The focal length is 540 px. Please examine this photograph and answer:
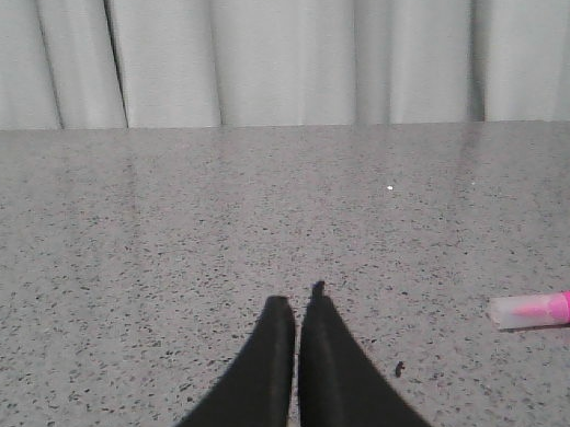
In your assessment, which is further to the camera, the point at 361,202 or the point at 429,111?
the point at 429,111

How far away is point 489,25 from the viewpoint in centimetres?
60.5

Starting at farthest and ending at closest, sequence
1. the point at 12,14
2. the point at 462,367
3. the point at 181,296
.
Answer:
the point at 12,14 → the point at 181,296 → the point at 462,367

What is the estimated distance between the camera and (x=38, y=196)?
0.449m

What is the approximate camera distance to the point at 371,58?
62.2cm

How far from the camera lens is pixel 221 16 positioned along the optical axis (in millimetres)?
606

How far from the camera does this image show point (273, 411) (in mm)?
74

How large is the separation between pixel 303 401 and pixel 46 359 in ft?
0.665

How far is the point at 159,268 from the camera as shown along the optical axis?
0.336 metres

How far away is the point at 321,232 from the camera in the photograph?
0.375 meters

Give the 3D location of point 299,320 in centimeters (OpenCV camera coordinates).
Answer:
(0.7, 5.0, 25.6)

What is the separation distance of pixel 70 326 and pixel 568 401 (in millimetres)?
236

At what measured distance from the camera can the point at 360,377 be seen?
8.2cm

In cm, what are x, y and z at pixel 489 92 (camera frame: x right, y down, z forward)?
(24.3, -14.4, 63.3)

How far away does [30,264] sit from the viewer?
34.8 centimetres

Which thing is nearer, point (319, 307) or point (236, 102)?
point (319, 307)

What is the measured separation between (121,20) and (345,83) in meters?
0.252

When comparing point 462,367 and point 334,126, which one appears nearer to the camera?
point 462,367

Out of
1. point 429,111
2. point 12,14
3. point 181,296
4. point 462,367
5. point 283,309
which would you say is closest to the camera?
point 283,309

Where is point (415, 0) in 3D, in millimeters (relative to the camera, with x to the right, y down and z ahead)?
(141, -229, 568)

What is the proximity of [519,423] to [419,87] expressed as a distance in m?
0.461

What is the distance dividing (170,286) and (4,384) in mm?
95

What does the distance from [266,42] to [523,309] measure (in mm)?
435
